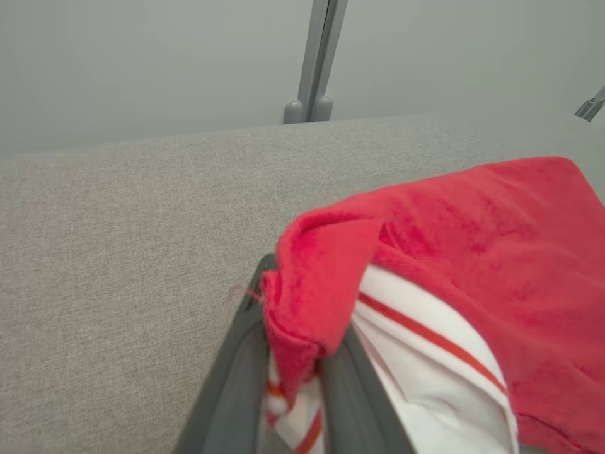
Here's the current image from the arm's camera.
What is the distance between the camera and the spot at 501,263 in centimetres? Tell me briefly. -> Around 22.6 centimetres.
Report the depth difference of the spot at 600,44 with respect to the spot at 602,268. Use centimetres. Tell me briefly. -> Something like 57.9 centimetres.
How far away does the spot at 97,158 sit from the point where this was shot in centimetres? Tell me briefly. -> Around 28.8 centimetres.
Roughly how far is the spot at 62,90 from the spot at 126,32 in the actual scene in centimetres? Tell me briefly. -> They're about 13.4 centimetres apart.
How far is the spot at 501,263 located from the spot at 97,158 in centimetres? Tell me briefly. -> Just about 35.7 centimetres.
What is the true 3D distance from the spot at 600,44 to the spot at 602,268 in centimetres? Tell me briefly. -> I get 99.6 centimetres.
